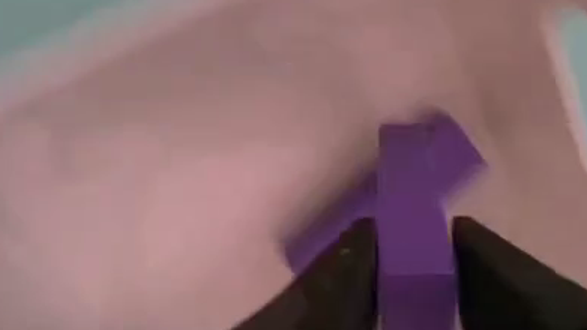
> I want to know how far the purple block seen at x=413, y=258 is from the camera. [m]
about 0.08 meters
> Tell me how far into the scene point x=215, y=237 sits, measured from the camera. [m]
about 0.18 meters
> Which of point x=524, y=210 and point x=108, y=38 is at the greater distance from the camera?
point x=524, y=210
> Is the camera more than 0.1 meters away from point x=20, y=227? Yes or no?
yes
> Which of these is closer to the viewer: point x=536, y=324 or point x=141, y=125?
point x=536, y=324
